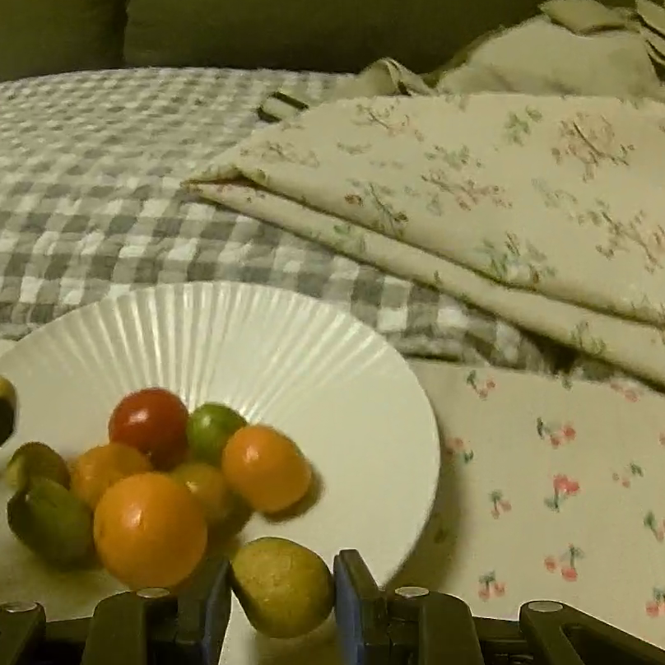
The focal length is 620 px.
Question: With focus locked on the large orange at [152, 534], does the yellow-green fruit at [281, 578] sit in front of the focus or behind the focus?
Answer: in front of the focus

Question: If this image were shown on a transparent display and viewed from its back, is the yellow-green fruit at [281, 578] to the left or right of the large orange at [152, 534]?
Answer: left

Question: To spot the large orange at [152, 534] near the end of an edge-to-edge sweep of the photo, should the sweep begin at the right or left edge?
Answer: right

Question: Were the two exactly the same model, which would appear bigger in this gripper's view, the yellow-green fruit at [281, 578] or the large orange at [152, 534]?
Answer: the yellow-green fruit

